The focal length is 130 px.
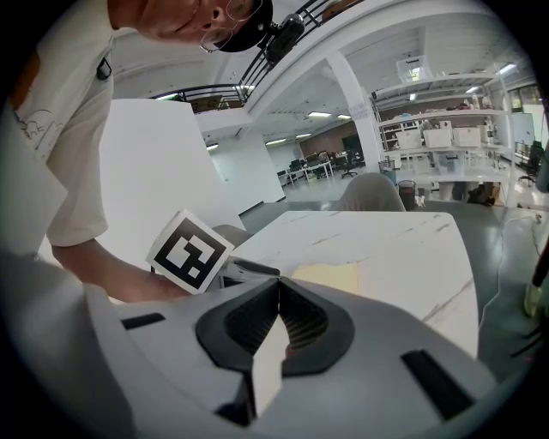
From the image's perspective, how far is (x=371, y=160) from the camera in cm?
148.1

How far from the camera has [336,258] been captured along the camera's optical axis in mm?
297

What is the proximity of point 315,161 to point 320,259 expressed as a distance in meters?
5.282

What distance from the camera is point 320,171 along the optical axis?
5.057m

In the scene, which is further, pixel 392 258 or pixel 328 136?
pixel 328 136

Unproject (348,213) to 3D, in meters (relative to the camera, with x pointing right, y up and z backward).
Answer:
(0.267, 0.007, -0.444)

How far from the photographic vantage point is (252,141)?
4.344m

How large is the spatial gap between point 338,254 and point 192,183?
128.8cm

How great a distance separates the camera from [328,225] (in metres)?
0.444

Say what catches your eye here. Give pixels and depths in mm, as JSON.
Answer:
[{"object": "bread", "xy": [330, 276], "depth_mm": 258}]

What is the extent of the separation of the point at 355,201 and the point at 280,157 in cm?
500.5

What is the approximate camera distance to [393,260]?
0.209 meters

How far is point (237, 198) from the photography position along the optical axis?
14.172 feet

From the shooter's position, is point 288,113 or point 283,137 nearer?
point 288,113

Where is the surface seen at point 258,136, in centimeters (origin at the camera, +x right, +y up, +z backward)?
(-68.6, 299.3, -442.5)

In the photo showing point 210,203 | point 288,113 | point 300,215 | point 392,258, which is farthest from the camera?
point 288,113

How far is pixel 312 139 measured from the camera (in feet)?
16.768

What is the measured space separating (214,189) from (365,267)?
1.356 metres
